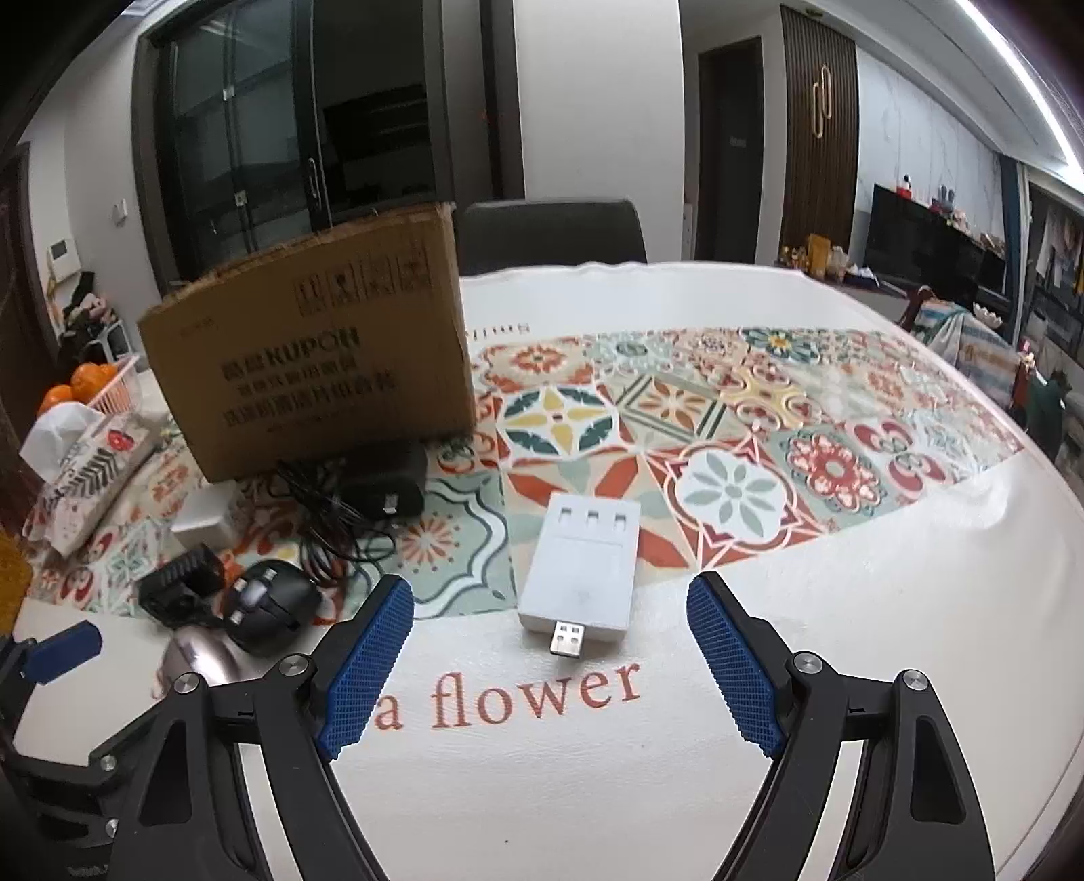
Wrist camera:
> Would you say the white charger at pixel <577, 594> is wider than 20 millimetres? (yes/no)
yes
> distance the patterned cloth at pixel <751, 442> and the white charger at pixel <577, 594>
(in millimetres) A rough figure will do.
179 millimetres
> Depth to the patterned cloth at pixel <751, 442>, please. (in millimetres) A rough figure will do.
271 millimetres
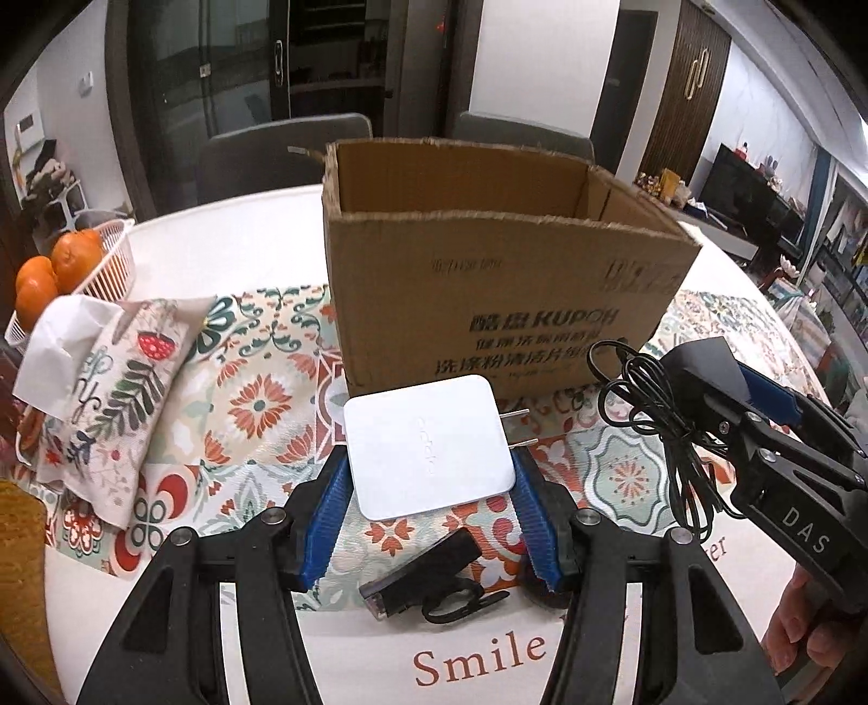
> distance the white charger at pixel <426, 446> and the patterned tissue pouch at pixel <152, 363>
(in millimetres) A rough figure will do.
237 millimetres
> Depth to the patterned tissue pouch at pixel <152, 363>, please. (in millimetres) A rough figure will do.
196 millimetres
